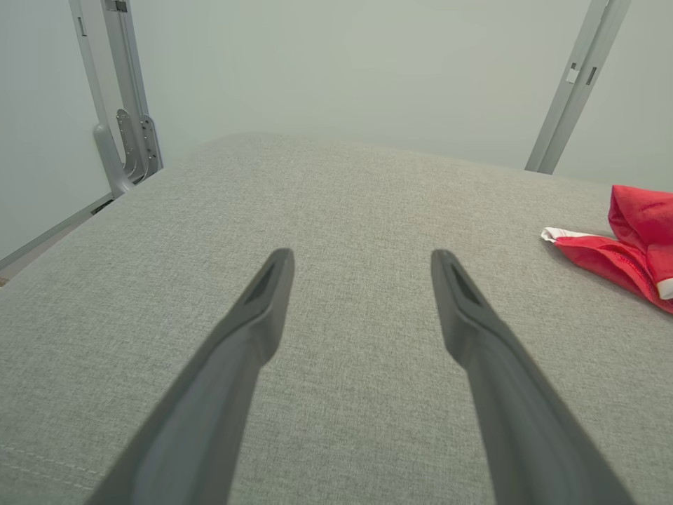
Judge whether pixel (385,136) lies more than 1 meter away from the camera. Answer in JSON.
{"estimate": false}
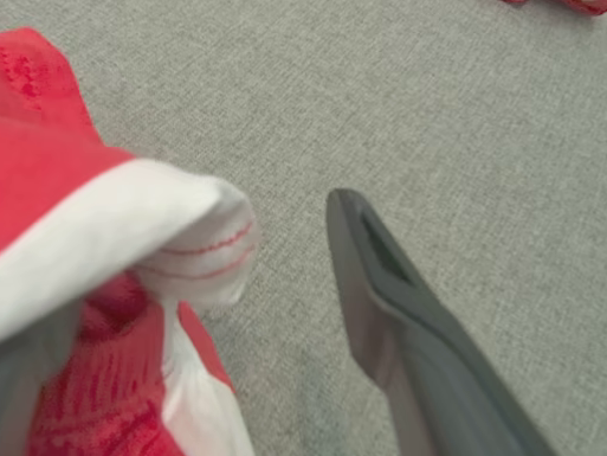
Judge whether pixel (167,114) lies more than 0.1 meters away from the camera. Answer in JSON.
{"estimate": true}
